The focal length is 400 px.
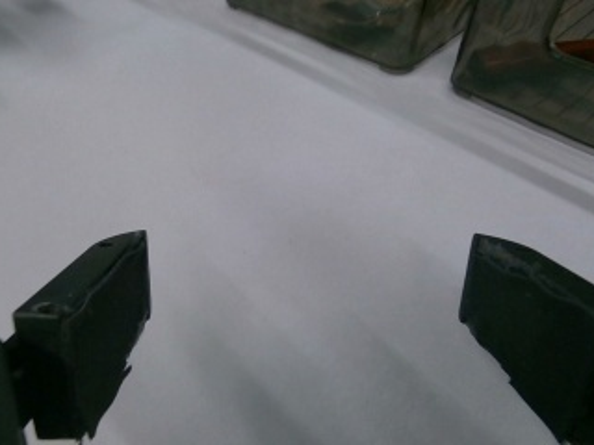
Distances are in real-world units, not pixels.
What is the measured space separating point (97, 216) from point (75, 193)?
0.066 ft

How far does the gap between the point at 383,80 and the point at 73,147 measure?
16.1 cm

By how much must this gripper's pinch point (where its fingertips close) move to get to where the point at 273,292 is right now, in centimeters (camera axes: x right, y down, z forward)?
(-0.8, 1.6, 2.7)

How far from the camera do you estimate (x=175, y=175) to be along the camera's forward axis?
0.177 m

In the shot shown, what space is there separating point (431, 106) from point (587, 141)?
6.3 cm

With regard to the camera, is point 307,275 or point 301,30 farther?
point 301,30

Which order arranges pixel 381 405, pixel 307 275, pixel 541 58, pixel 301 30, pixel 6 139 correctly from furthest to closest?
pixel 301 30
pixel 6 139
pixel 541 58
pixel 307 275
pixel 381 405

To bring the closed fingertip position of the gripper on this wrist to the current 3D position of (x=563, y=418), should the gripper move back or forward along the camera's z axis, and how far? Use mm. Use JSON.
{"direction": "back", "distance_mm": 43}

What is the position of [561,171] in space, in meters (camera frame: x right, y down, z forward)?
(0.105, -0.020, 0.168)

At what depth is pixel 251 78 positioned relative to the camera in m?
0.220

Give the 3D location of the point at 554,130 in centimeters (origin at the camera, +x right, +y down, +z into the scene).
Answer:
(10.9, -3.9, 18.0)

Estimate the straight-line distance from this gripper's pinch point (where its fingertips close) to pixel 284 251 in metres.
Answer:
0.037

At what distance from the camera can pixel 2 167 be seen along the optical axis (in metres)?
0.186

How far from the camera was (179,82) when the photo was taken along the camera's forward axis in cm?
22.2

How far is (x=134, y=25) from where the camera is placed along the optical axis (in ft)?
0.884

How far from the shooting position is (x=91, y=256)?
7.7 cm

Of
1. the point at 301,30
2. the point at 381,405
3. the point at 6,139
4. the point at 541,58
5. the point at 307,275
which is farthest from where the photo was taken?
the point at 301,30

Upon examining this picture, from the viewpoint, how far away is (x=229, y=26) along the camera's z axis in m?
0.258

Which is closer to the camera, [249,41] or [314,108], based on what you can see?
[314,108]

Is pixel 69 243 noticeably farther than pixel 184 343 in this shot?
Yes

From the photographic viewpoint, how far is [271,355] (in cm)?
12.6

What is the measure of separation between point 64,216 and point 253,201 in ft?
0.269

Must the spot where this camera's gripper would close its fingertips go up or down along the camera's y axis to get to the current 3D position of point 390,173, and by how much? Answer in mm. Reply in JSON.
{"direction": "up", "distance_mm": 29}

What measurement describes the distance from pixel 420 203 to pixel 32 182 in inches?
6.80

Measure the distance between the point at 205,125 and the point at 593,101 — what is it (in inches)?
6.36

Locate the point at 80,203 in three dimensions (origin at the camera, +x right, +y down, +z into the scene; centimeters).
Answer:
(-9.5, -0.9, 16.9)

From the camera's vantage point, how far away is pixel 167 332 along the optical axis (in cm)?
13.1
